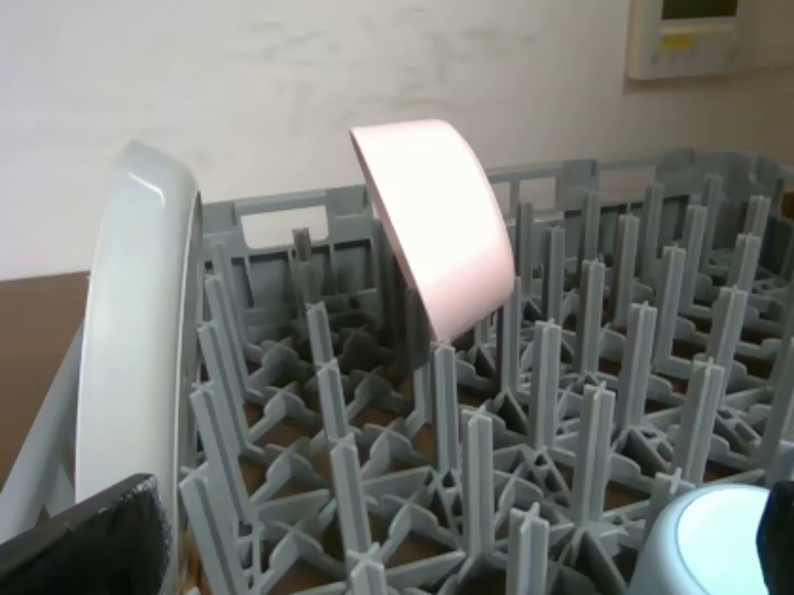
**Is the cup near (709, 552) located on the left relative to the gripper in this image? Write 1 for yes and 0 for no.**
0

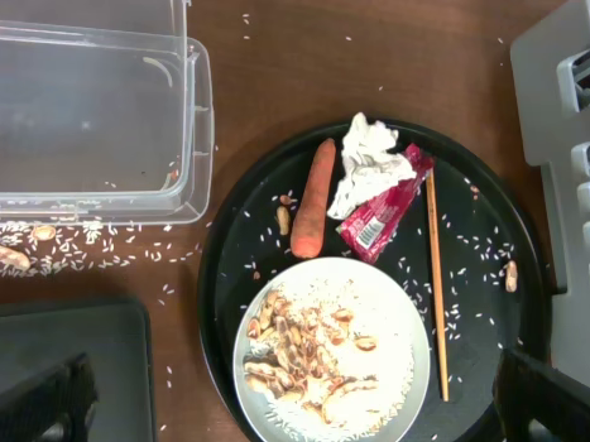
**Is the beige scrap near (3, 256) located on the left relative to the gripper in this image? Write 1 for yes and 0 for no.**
1

